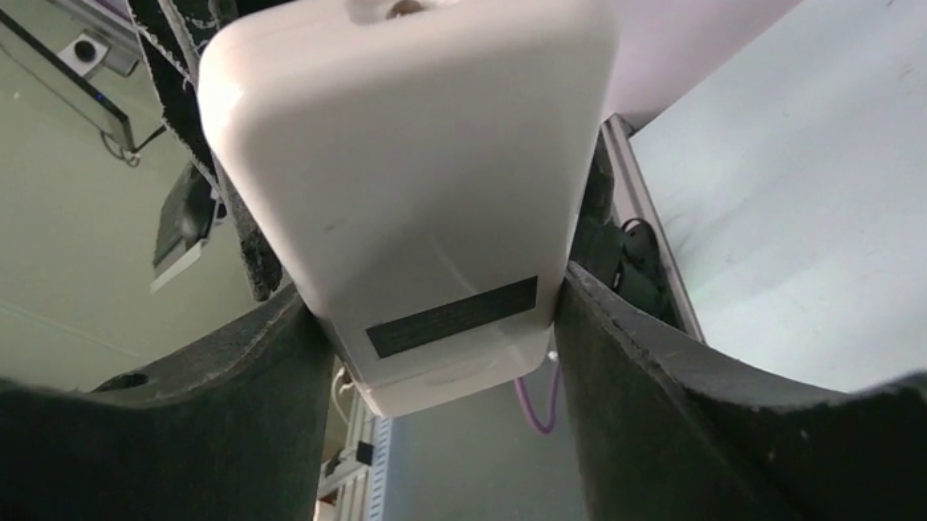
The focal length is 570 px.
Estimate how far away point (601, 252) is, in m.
0.47
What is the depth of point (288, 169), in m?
0.08
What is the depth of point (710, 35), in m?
0.69
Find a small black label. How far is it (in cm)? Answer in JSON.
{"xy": [395, 336], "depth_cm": 12.2}
